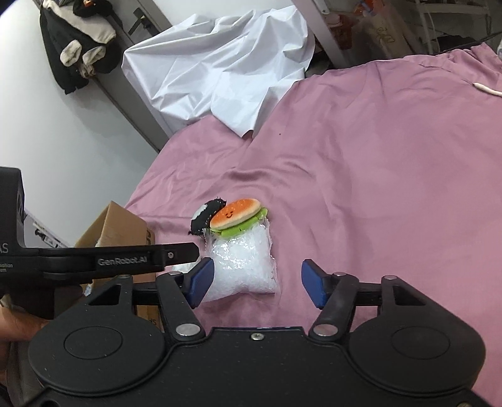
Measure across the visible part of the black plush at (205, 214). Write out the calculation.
Physical size ≈ 5.3 cm
Edges: (191, 234), (218, 198)
Apparent size = sqrt((218 - 191)^2 + (234 - 198)^2) = 45 px
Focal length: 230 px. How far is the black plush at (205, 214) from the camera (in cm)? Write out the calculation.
Depth = focal length * physical size / apparent size = 230 * 5.3 / 45 = 27.1 cm
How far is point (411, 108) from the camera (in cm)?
23.3
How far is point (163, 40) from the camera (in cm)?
59.7
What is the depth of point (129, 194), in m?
1.411
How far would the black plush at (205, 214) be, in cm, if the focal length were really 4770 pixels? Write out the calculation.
Depth = focal length * physical size / apparent size = 4770 * 5.3 / 45 = 561.8 cm
